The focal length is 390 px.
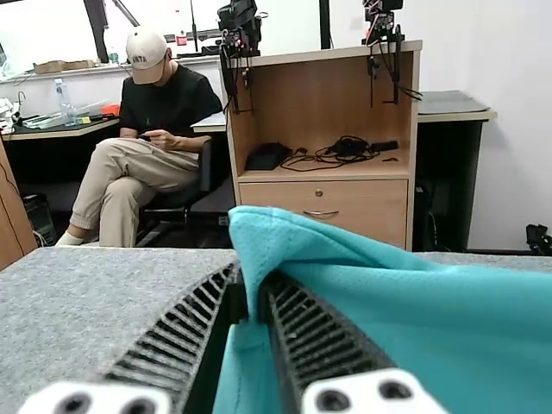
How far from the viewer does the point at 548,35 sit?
1.16 m

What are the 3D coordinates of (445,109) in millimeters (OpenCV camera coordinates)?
(543, -283, 1193)

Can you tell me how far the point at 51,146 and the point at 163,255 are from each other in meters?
1.89

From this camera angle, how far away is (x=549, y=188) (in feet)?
4.23

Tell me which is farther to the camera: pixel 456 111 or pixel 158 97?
pixel 158 97

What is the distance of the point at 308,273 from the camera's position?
5.26 inches

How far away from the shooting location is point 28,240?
74.49 inches

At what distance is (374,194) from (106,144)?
1.09 metres

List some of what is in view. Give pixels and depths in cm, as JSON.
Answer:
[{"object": "wooden cabinet", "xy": [323, 151], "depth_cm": 136.7}]

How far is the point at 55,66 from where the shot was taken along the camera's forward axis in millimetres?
2301

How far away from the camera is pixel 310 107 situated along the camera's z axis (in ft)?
4.34

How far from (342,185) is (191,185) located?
0.82 metres

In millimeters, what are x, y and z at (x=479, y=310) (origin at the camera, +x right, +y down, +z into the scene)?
(71, 36, 132)

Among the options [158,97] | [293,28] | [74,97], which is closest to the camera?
[293,28]

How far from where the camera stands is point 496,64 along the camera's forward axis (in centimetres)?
127.6

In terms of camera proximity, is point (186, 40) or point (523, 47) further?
point (186, 40)

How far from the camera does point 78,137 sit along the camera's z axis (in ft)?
6.86

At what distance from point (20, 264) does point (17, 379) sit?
0.29 m
